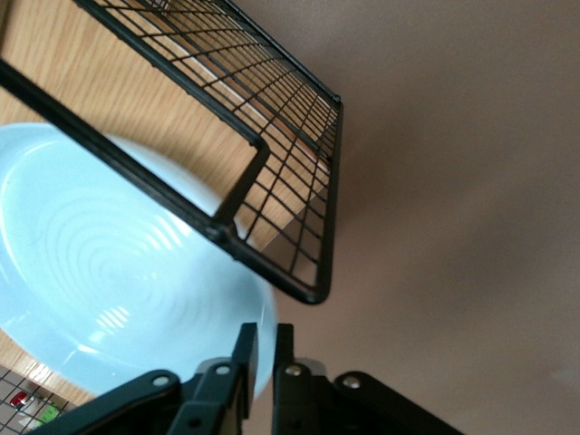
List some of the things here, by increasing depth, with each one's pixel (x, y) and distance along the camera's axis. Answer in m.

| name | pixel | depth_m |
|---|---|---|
| black wire basket | [277, 218] | 0.174 |
| light blue plate | [102, 285] | 0.179 |

